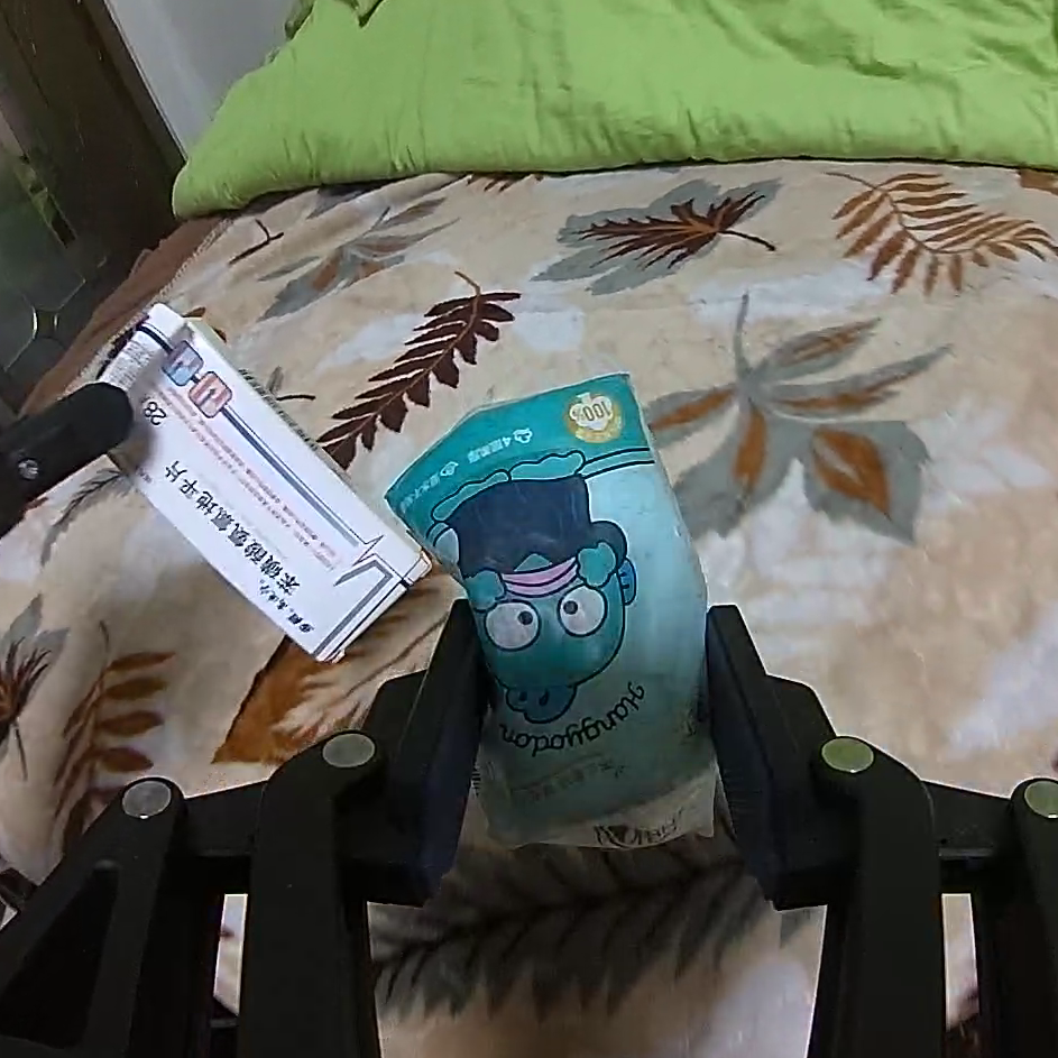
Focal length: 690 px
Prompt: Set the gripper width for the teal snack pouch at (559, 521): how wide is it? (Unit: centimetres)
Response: 3.8 centimetres

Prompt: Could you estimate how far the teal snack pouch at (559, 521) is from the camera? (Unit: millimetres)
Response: 109 millimetres

